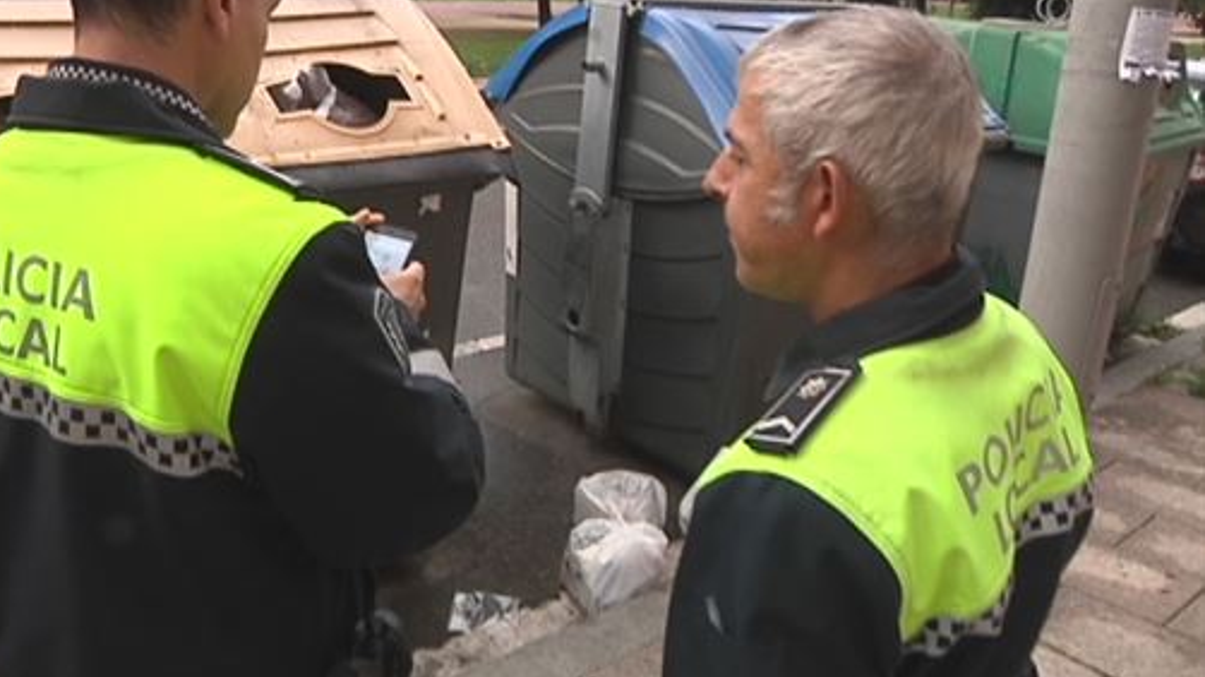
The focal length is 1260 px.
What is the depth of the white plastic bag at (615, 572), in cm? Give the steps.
Edge pixels: (562, 565), (668, 564)
Real size ≈ 30.1 cm
Apparent size = √((668 - 562)² + (565 - 564)²) = 106 px
Distance from the camera = focal length · real size / apparent size = 1260 · 30.1 / 106 = 357.8 cm
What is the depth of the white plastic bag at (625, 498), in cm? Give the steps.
Edge pixels: (572, 494), (667, 500)
Real size ≈ 29.5 cm
Apparent size = √((667 - 572)² + (500 - 494)²) = 95 px
Distance from the camera = focal length · real size / apparent size = 1260 · 29.5 / 95 = 391.3 cm
